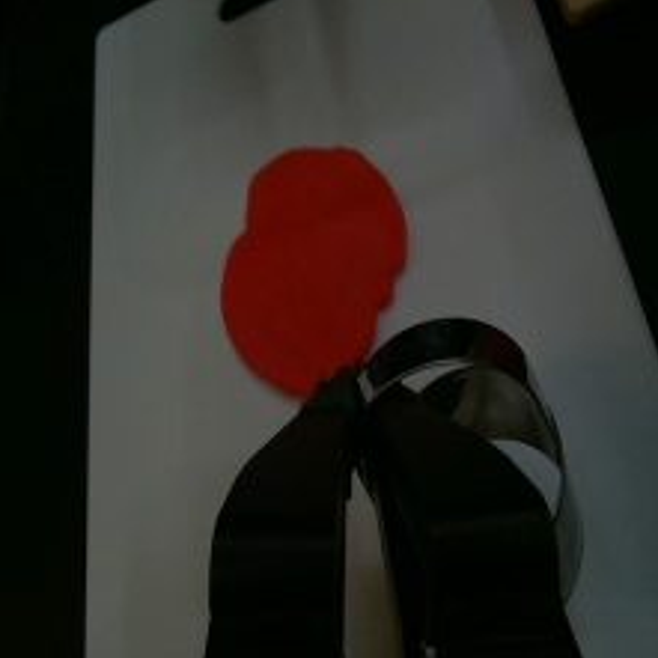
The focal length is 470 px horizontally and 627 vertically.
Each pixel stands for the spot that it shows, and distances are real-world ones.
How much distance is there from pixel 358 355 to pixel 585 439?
97 millimetres

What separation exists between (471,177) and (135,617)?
22.8cm

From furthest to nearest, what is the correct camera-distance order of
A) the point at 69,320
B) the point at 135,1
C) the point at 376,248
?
the point at 135,1 → the point at 69,320 → the point at 376,248

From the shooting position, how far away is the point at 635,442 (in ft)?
0.588

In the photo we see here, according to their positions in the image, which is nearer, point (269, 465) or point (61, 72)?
point (269, 465)

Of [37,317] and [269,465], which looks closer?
[269,465]

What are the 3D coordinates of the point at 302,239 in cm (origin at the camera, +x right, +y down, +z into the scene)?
(-1.4, -3.5, 24.3)

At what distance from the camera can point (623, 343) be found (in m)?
0.190

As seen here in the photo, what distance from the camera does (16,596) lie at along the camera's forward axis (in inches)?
9.56

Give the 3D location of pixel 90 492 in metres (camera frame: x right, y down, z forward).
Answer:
(-0.127, 0.065, 0.246)

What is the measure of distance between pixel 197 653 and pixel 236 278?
136mm

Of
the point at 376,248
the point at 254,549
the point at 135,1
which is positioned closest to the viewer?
the point at 254,549

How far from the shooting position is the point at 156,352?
0.257 m

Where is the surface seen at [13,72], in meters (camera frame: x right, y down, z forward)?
(-0.256, -0.156, 0.375)

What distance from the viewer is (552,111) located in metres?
0.226

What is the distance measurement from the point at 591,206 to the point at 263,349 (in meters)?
0.160

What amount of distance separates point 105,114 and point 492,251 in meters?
0.272

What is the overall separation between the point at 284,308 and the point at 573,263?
0.440 feet

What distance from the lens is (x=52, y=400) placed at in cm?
27.1

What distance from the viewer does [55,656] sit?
0.745ft

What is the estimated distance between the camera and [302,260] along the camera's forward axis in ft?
0.785

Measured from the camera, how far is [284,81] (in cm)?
28.3

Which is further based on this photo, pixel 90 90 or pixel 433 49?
pixel 90 90
